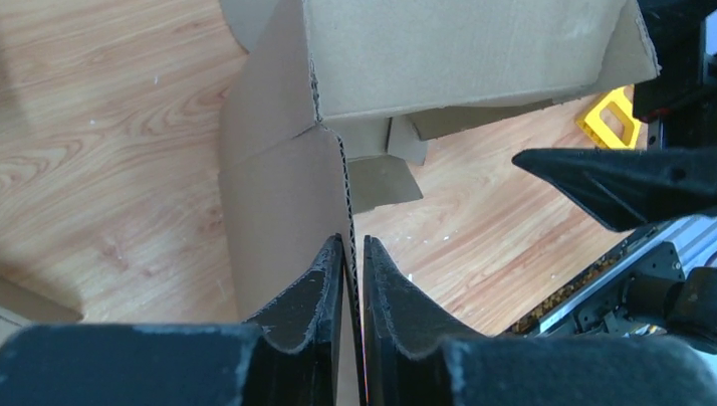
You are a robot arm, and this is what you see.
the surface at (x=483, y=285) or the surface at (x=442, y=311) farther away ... The surface at (x=483, y=285).
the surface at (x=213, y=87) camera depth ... 404 mm.
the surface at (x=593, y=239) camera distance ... 572 mm.
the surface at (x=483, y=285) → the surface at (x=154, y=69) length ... 415 mm.
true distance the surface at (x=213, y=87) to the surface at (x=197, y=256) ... 158 mm.
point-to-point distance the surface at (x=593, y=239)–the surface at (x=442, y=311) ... 567 mm.
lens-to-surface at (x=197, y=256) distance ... 401 mm.
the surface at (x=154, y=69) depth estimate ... 386 mm.
